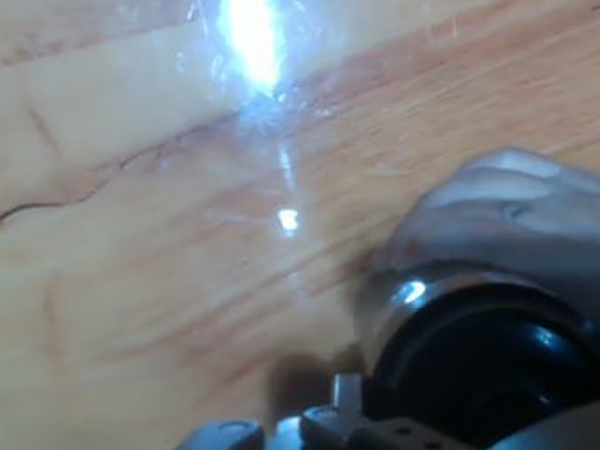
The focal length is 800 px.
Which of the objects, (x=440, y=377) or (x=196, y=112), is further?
(x=196, y=112)

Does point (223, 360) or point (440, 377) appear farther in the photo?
point (223, 360)

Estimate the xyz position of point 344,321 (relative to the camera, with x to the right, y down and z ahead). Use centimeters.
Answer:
(1.8, 3.8, 32.0)

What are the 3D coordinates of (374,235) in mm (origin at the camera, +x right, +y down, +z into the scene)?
(29, 4, 316)

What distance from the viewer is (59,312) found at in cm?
31.9

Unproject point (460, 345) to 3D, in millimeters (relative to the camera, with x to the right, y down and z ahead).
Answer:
(37, 28, 186)

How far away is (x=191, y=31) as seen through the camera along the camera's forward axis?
306 mm

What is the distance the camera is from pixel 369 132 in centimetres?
31.1

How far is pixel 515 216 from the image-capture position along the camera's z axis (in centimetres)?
28.8

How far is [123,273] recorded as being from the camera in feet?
1.041

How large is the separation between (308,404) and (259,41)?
0.473ft

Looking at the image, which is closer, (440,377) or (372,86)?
(440,377)

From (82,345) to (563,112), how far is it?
0.684ft

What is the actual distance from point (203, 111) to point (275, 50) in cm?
3.6

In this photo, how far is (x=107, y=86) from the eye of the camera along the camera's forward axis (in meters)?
0.309

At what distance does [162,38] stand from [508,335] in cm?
18.5

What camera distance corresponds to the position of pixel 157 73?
30.8 cm

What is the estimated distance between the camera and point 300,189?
314 millimetres

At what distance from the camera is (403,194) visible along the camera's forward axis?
314mm

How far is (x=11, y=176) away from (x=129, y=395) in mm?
95

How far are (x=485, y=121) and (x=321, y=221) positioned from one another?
7.5 centimetres
